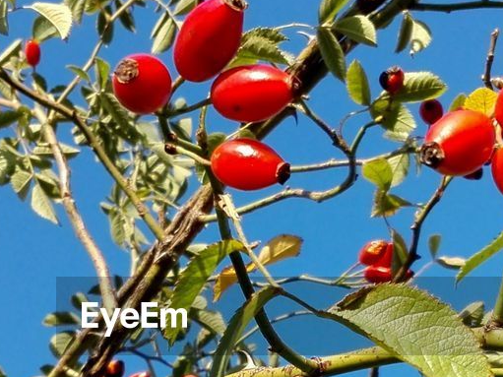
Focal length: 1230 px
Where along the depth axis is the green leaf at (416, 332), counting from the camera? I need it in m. 0.211
